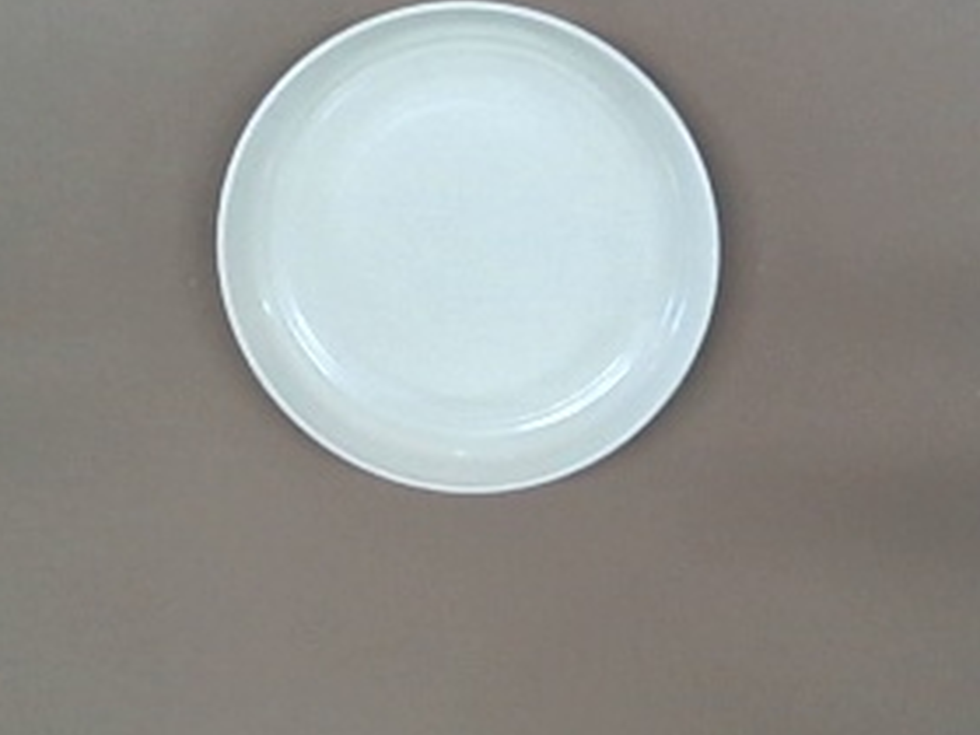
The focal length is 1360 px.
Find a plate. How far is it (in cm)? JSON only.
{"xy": [467, 229], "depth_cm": 55.3}
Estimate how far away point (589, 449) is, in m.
0.565
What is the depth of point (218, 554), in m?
0.599
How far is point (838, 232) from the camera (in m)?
0.554
